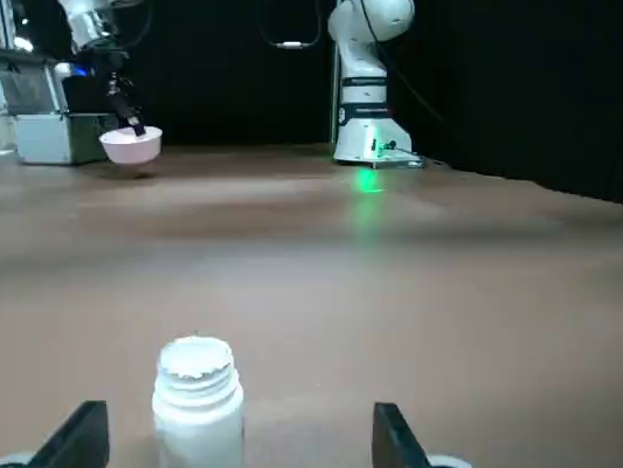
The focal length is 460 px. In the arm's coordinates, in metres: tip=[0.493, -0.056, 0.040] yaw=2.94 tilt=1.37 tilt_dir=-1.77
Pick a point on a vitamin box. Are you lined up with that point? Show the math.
Vitamin box: at (200, 425)
Where the gripper would land, going straight down: (244, 432)
Error right in the picture: about -0.014 m
Error up in the picture: about -0.006 m
Picture right, in the arm's axes = (cos(yaw), sin(yaw)) = (cos(2.94), sin(2.94)) = (-0.980, 0.200)
Picture up, in the arm's axes = (-sin(yaw), cos(yaw)) = (-0.200, -0.980)
Move = error right * picture right + error up * picture up = -0.014 * (-0.980, 0.200) + (-0.006) * (-0.200, -0.980) = (0.015, 0.003) m
Goal = tip + move = (0.493, -0.056) + (0.015, 0.003) = (0.508, -0.053) m
Length of the move = sqrt(0.015^2 + 0.003^2) = 0.015 m
Lined up (within 0.02 m)? 0.015 < 0.02, so yes
